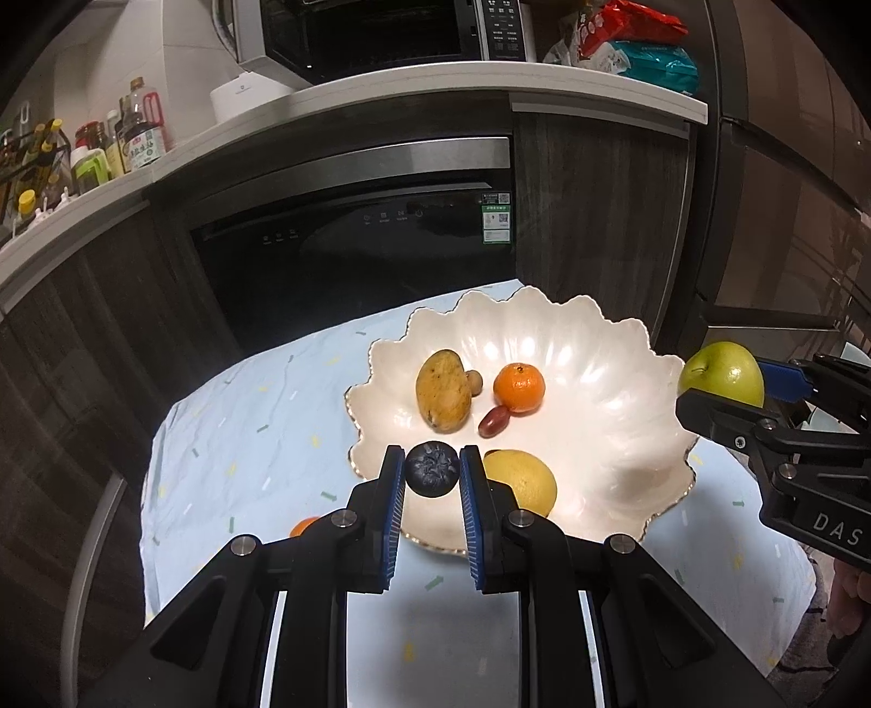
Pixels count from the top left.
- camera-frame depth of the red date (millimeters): 280
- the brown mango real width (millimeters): 48
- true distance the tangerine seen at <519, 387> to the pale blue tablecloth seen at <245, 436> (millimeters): 283
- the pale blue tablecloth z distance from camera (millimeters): 315
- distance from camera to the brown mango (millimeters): 282
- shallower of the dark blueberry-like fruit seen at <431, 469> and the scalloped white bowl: dark blueberry-like fruit
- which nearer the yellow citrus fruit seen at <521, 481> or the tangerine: yellow citrus fruit
